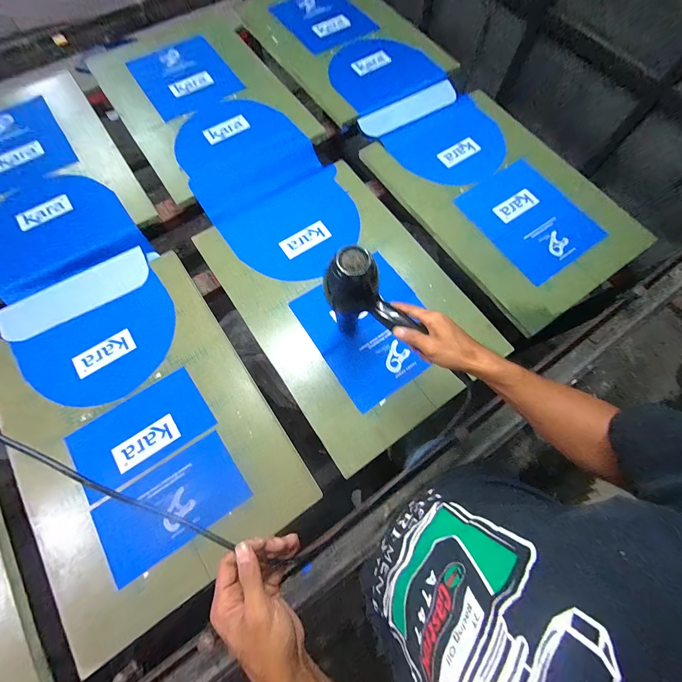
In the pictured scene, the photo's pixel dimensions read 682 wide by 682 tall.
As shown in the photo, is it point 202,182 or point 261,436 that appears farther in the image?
point 202,182

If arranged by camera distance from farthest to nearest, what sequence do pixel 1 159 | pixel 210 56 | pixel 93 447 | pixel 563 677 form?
pixel 210 56 > pixel 1 159 > pixel 93 447 > pixel 563 677

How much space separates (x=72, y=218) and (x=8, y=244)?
0.143 m

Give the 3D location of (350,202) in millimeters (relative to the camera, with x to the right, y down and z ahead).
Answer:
(23, -348, 737)

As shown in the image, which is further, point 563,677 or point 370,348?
point 370,348

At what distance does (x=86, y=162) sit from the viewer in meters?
0.760

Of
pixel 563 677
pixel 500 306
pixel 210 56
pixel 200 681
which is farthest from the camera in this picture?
pixel 210 56

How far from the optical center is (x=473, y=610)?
23.7 cm

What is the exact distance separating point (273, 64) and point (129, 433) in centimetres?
106.1

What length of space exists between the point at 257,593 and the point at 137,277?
0.690 metres

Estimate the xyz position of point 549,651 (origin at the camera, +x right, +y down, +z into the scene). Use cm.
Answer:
(12.7, 19.0, 18.0)

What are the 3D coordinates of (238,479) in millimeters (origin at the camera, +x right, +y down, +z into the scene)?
(-193, 261, 554)

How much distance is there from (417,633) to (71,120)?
1305 mm

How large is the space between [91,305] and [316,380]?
1.787ft

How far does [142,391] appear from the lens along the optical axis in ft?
1.967

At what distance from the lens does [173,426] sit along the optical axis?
0.581 meters

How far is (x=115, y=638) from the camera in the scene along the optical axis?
1.532 feet

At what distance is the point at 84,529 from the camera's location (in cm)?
52.0

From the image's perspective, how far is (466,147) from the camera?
788mm

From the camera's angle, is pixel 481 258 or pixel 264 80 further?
pixel 264 80

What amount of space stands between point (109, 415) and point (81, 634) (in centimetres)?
34.2

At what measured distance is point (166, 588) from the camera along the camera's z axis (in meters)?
0.503

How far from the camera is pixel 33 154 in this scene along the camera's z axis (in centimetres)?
77.2
